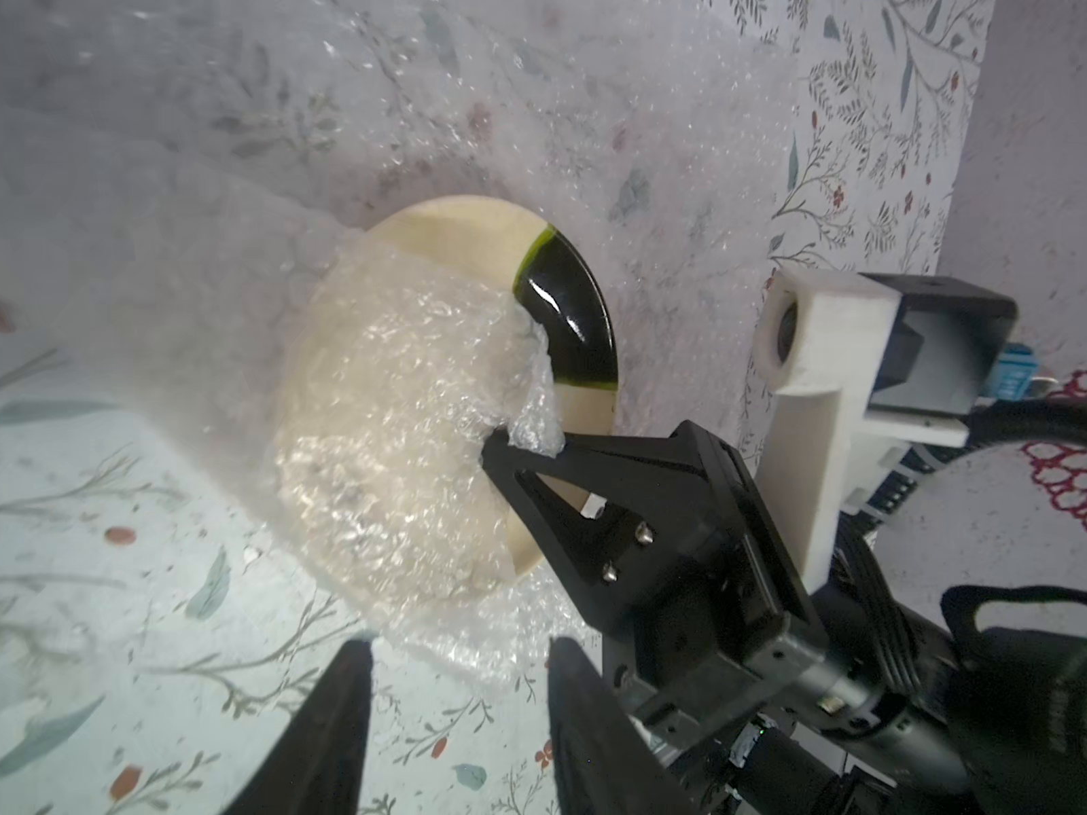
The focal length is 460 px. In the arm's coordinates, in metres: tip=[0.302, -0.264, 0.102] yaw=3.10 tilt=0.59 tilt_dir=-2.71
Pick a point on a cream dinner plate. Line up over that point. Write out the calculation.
Cream dinner plate: pixel (472, 233)
Where the gripper would land: (354, 496)
Error right in the picture: about 0.051 m
Error up in the picture: about 0.092 m
Picture right, in the arm's axes = (cos(yaw), sin(yaw)) = (cos(3.10), sin(3.10)) = (-0.999, 0.042)
Picture up, in the arm's axes = (-sin(yaw), cos(yaw)) = (-0.042, -0.999)
Move = error right * picture right + error up * picture up = 0.051 * (-0.999, 0.042) + 0.092 * (-0.042, -0.999) = (-0.055, -0.090) m
Goal = tip + move = (0.302, -0.264) + (-0.055, -0.090) = (0.247, -0.354) m
Distance to move = sqrt((-0.055)^2 + (-0.090)^2) = 0.105 m
Lined up before the move (within 0.02 m)? 0.105 >= 0.02, so no
